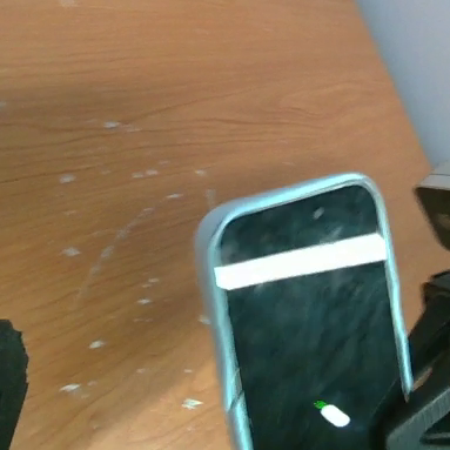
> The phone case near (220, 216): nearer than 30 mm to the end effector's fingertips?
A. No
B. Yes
A. No
